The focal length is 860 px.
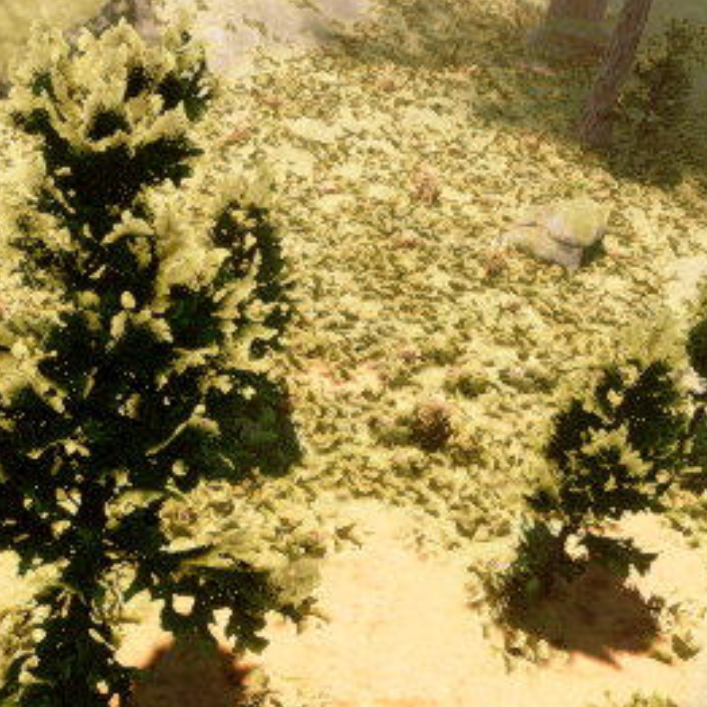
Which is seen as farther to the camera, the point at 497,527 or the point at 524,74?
the point at 524,74

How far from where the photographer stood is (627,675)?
9.35 metres

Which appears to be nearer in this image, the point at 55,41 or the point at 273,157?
the point at 55,41

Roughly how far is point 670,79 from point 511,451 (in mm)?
14085

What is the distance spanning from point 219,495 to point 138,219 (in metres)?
6.51

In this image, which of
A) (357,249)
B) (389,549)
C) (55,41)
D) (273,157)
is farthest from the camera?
(273,157)

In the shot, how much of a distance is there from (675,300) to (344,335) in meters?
7.06

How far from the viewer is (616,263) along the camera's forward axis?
18209 millimetres

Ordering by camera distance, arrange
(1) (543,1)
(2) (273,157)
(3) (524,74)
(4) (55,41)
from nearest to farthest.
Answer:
(4) (55,41) → (2) (273,157) → (3) (524,74) → (1) (543,1)

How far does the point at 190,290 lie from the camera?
6.78m

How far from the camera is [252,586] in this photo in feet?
22.2

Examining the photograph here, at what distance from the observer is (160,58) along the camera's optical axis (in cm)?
538

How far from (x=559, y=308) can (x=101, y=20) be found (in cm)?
1413

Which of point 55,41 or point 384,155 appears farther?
point 384,155

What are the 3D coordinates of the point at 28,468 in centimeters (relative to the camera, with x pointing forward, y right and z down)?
(592, -225, 81)

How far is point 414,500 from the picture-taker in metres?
11.5

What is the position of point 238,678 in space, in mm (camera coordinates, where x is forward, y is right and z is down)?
(8658, -1187, 3382)

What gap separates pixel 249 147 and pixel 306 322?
744 cm

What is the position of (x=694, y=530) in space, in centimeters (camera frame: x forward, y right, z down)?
(1216, 488, 256)

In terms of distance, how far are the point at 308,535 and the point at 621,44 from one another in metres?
18.6

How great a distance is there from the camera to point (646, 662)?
9.59 metres

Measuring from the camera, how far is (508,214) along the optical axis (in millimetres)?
19494

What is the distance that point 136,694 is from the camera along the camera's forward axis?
8.32 meters
